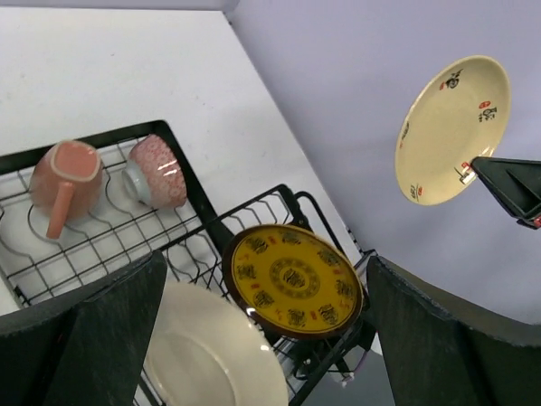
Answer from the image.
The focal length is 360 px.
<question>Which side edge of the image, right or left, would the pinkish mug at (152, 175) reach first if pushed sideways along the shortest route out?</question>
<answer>Left.</answer>
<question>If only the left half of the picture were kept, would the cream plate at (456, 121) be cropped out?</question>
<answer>Yes.</answer>
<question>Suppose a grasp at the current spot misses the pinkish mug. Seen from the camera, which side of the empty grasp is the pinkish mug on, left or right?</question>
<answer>Left.</answer>
